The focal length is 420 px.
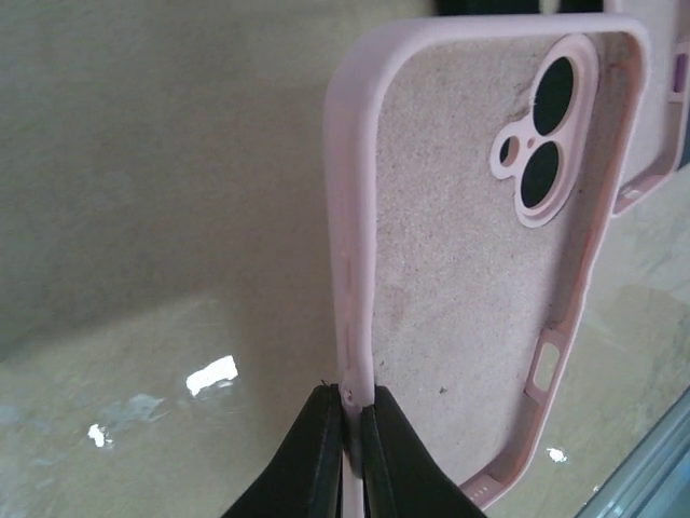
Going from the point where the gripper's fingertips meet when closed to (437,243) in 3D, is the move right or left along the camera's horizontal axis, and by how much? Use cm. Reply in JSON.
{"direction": "right", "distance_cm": 1.9}

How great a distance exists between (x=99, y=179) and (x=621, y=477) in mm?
451

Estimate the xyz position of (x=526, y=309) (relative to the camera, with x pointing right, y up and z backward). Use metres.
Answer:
(0.054, -0.015, -0.125)

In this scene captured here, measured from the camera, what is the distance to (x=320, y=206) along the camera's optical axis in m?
0.128

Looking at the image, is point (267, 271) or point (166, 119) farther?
point (267, 271)

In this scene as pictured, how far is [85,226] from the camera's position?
0.314 ft

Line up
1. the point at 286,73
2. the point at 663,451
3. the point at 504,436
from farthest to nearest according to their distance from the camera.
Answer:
the point at 663,451 → the point at 504,436 → the point at 286,73

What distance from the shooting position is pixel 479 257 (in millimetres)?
107

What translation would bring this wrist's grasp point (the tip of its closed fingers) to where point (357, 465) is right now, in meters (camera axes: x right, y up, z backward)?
(0.001, -0.006, 0.015)

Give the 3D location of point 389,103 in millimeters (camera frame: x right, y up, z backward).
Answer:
(8, 29, -78)

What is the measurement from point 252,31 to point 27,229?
0.228 feet

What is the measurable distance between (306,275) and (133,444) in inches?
2.65

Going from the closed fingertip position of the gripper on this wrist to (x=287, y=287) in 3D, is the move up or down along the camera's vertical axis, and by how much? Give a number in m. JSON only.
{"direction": "up", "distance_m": 0.025}

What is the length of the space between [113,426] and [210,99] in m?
0.089

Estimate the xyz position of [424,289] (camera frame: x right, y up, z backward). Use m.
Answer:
(0.018, -0.007, -0.100)

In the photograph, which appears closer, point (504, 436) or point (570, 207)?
point (570, 207)

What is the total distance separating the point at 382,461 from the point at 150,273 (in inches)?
2.97

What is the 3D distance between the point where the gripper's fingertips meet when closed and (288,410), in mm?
53

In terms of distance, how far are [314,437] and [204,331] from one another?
6.2 cm

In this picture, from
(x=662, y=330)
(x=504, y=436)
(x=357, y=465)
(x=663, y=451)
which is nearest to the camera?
(x=357, y=465)

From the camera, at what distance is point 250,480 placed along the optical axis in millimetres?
140

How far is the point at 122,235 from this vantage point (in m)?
0.100

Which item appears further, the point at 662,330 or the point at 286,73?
the point at 662,330

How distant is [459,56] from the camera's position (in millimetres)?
82

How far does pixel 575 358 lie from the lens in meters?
0.253

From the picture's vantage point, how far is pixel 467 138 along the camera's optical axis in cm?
9.1

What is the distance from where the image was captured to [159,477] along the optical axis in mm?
122
